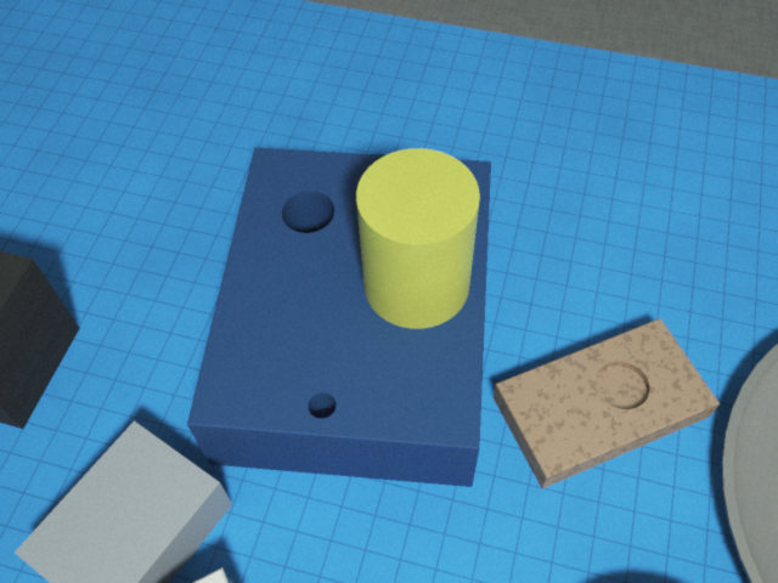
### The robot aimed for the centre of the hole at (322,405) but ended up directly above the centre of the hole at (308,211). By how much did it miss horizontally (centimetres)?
10 cm

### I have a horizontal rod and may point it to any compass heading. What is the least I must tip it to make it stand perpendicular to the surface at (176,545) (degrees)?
1 degree

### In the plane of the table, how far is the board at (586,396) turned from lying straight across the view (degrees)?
23 degrees

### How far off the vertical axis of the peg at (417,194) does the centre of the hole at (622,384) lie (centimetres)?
9 cm

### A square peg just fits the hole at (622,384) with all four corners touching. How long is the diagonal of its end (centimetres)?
2 cm

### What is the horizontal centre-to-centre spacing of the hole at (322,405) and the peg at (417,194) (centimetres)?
7 cm

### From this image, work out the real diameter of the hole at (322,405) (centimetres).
1 cm

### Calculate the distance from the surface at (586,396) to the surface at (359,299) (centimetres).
11 cm

